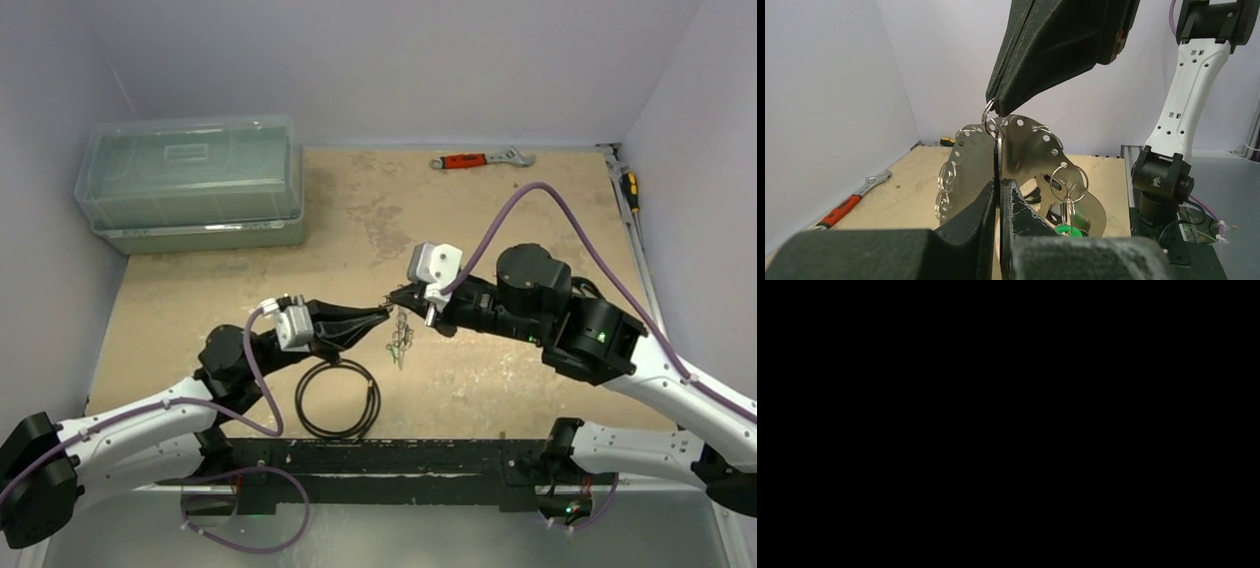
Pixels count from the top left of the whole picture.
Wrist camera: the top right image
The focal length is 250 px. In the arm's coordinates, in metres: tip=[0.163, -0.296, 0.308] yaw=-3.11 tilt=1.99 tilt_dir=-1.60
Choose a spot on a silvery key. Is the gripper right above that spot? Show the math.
Silvery key: pixel (1049, 195)
Going straight down, the gripper lands at: (1002, 183)
Error right in the image ≈ 0.027 m
Error up in the image ≈ 0.005 m, ignoring height (the point only appears below the landing spot because of the viewpoint)
Image right, in the arm's axes = (cos(yaw), sin(yaw)) = (cos(-3.11), sin(-3.11)) = (-1.000, -0.032)
Image up, in the arm's axes = (-sin(yaw), cos(yaw)) = (0.032, -1.000)
Move = error right × image right + error up × image up = 0.027 × (-1.000, -0.032) + 0.005 × (0.032, -1.000) = (-0.027, -0.006) m
Target = tip + move = (0.163, -0.296) + (-0.027, -0.006) = (0.136, -0.302) m
Distance to move = √((-0.027)² + (-0.006)²) = 0.028 m
Lined up (within 0.02 m)? 0.028 ≥ 0.02, so no
